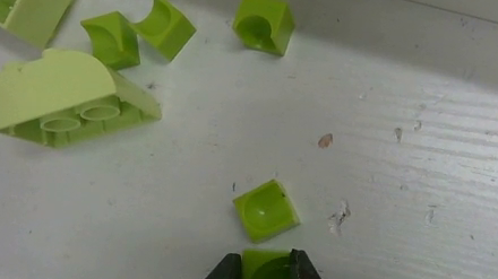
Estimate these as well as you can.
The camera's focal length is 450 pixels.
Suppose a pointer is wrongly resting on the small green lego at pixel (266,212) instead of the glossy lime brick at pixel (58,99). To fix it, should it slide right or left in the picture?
left
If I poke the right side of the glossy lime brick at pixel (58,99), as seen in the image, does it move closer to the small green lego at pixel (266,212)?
no
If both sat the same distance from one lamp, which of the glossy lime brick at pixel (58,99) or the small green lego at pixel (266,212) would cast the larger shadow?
the glossy lime brick
